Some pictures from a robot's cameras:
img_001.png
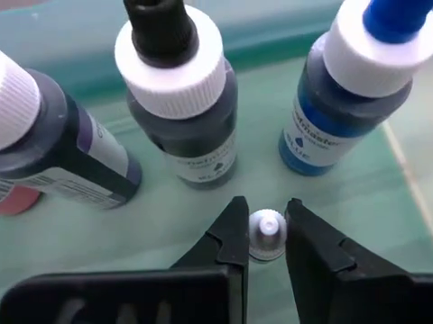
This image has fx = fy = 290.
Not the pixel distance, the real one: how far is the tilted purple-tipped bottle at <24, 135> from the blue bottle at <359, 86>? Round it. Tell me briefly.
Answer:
~10 cm
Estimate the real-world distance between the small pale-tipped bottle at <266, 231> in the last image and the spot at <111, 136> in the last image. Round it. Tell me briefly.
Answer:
Somewhere around 8 cm.
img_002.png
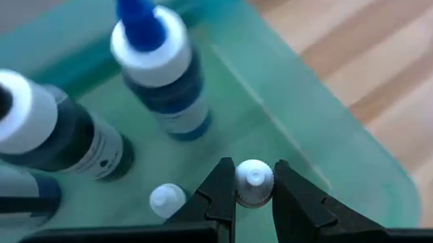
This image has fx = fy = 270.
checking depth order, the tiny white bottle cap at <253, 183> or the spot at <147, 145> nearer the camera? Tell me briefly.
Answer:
The tiny white bottle cap at <253, 183>, by the look of it.
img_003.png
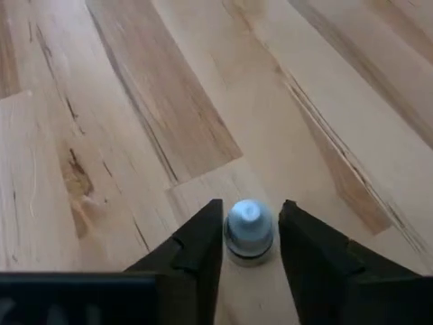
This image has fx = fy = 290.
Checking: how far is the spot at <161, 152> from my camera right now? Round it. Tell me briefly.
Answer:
Approximately 16 cm.
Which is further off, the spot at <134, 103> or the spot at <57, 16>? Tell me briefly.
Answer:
The farther one is the spot at <57, 16>.
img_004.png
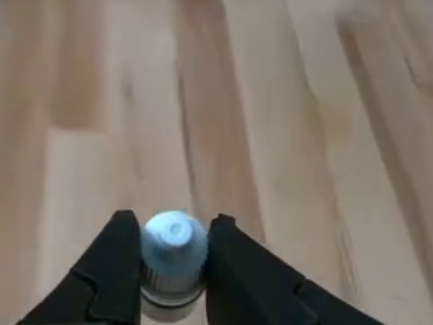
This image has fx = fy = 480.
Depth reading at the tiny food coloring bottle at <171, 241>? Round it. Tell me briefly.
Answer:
I'd estimate 9 cm.
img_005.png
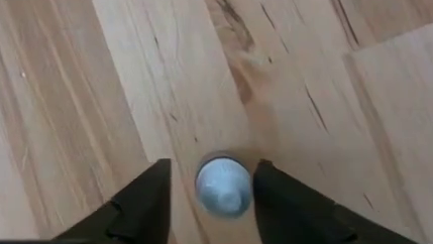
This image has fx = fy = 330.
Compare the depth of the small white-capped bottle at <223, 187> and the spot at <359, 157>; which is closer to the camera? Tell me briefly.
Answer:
It's the small white-capped bottle at <223, 187>.
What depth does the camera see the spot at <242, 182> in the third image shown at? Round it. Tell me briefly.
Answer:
Approximately 14 cm.
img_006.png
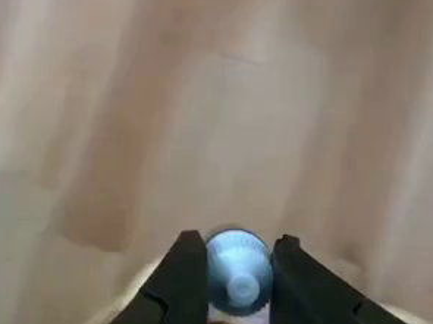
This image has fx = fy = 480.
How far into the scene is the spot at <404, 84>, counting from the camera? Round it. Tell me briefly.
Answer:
26 cm, roughly.
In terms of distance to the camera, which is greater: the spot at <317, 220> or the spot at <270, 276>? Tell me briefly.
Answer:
I'd go with the spot at <317, 220>.
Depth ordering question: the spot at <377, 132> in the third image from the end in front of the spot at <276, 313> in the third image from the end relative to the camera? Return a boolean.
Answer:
False
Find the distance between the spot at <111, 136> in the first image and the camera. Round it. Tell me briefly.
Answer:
It's roughly 13 cm from the lens.
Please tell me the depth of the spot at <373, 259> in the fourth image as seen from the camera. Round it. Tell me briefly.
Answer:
29 cm, roughly.
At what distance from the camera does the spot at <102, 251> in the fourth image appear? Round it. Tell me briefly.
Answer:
Depth: 8 cm.
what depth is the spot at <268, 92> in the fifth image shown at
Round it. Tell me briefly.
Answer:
Maybe 14 cm.
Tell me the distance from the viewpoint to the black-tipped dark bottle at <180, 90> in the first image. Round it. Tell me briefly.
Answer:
It's about 7 cm away.
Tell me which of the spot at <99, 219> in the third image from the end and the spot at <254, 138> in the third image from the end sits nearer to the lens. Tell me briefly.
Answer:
The nearer one is the spot at <99, 219> in the third image from the end.
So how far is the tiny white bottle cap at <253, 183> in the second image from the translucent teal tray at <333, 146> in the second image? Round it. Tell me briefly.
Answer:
Roughly 11 cm in a straight line.
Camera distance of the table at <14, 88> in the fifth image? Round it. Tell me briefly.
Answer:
I'd estimate 13 cm.
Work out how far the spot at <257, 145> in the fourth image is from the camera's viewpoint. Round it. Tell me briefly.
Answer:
It's 32 cm away.
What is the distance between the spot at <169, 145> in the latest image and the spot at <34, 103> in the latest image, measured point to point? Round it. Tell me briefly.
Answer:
They're about 7 cm apart.
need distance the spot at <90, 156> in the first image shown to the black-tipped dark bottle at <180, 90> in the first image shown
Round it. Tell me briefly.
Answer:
Roughly 5 cm in a straight line.
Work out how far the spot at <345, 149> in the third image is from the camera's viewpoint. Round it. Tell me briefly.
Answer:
Looks like 15 cm.
